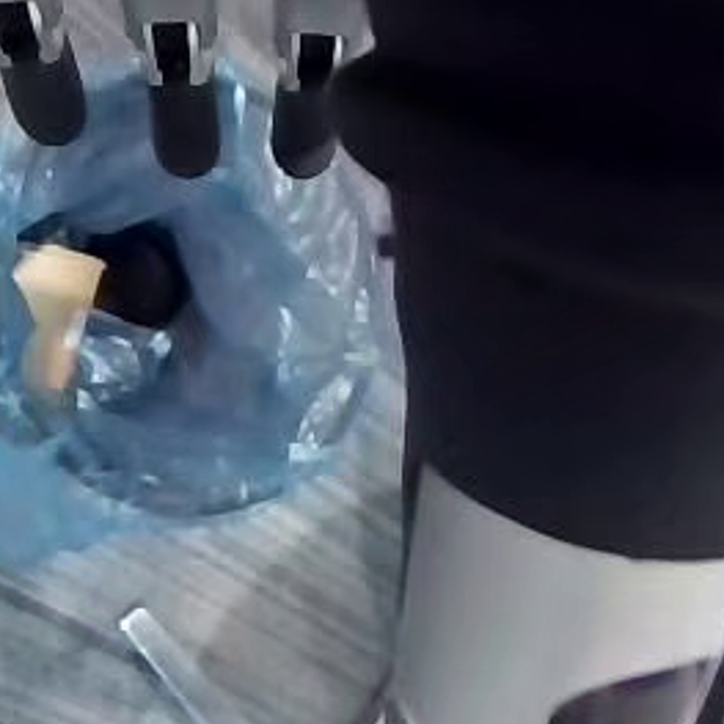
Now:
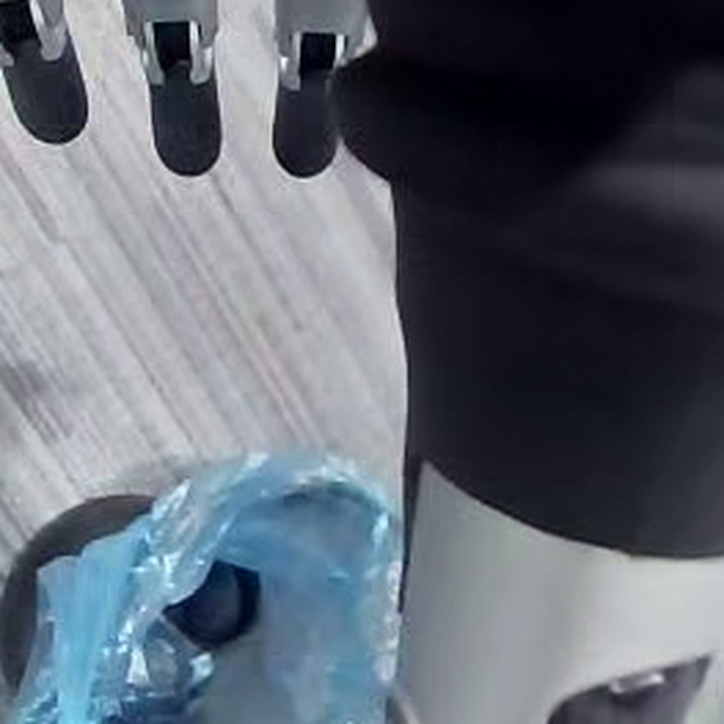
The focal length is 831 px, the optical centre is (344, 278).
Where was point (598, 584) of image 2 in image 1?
on the gripper
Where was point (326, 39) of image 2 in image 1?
on the gripper
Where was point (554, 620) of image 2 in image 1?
on the gripper
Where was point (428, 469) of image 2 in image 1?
on the gripper
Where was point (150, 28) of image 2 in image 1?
on the gripper
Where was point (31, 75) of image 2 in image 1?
on the gripper
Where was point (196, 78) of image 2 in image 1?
on the gripper
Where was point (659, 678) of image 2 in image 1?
on the gripper
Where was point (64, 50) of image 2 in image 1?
on the gripper
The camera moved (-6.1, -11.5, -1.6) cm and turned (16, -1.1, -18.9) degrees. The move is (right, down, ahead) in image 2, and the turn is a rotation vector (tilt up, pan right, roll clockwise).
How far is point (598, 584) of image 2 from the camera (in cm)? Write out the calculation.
Same point in image 1: it moves with the camera, so can't triangulate
Depth by eye: about 7.2 cm
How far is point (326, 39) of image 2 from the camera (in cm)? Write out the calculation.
Same point in image 1: it moves with the camera, so can't triangulate
Depth by eye: about 13.2 cm
